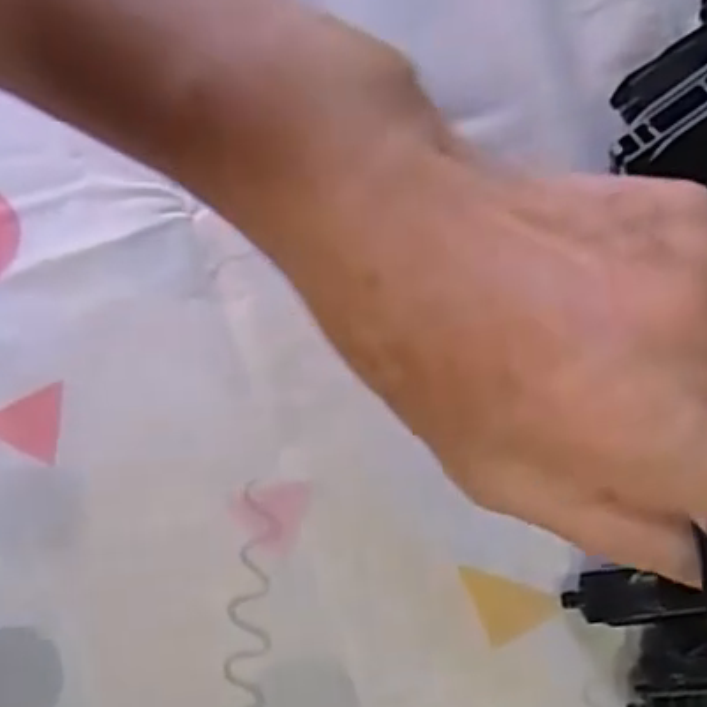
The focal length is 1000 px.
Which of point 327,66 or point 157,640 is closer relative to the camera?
point 327,66

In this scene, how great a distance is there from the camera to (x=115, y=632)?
1.039ft

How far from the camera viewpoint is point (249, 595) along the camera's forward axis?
317mm

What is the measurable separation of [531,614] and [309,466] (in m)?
0.085

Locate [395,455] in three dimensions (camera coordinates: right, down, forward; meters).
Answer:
(0.014, 0.033, 0.320)

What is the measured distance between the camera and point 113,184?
1.157ft

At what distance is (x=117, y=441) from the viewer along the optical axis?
331 millimetres

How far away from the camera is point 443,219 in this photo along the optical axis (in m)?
0.208

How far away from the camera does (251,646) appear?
31.3cm

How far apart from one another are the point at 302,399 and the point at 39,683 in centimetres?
11.8

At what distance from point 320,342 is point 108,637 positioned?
11.3cm

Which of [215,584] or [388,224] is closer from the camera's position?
[388,224]

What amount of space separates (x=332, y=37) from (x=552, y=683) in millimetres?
196

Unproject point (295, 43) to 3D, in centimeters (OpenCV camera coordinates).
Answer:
(-1.1, -6.5, 21.8)

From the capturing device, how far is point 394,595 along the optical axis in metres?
0.312

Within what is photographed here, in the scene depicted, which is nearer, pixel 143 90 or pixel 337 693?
pixel 143 90

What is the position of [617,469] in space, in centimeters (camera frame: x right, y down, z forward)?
(5.1, 2.2, 18.6)

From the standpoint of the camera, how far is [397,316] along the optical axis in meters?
0.207

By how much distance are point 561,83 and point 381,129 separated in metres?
0.160

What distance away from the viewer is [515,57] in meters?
0.353

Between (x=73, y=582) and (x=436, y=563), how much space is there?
0.373 feet
